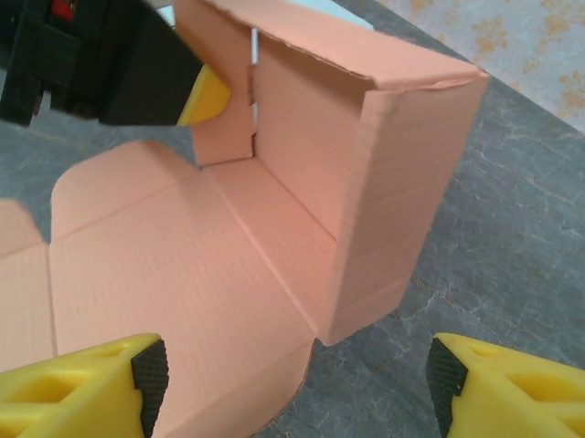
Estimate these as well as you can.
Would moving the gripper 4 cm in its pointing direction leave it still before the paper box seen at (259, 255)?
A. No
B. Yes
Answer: B
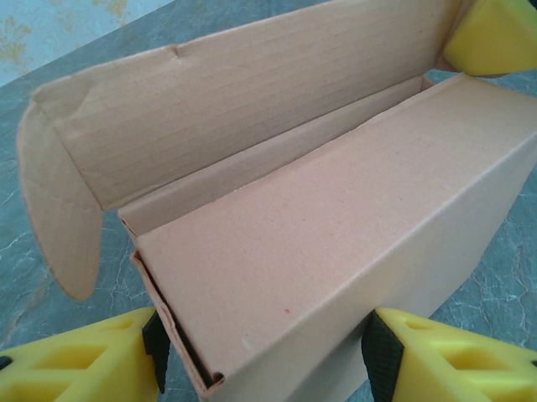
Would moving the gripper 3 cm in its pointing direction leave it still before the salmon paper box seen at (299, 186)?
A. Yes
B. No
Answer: B
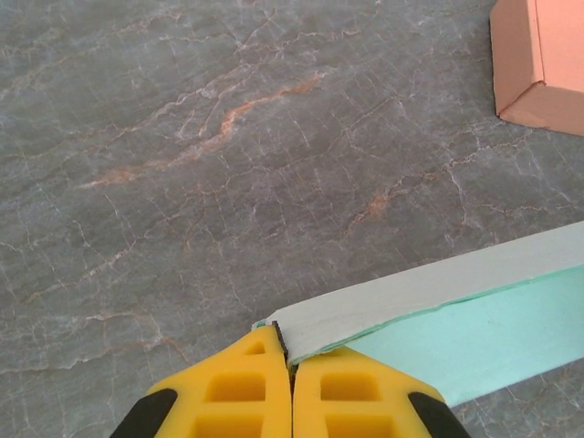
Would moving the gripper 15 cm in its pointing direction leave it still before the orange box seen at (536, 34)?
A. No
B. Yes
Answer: B
